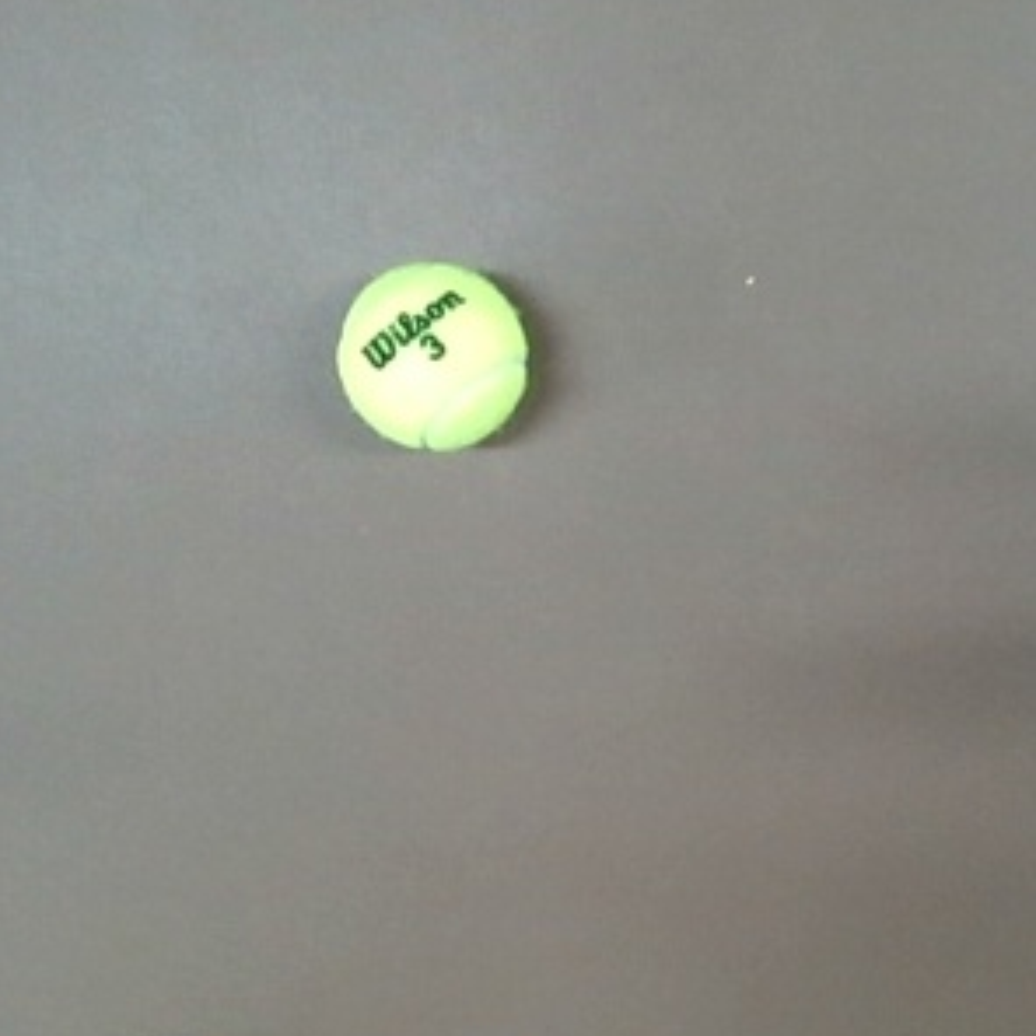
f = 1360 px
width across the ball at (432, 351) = 3 in
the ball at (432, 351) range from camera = 19 in
